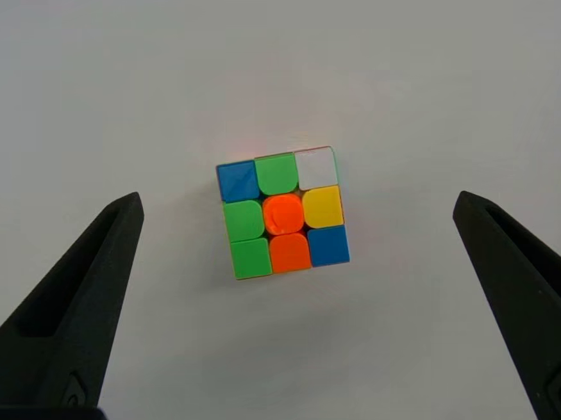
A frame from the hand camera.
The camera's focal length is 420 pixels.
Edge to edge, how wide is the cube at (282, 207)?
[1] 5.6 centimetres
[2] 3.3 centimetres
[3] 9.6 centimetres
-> 1
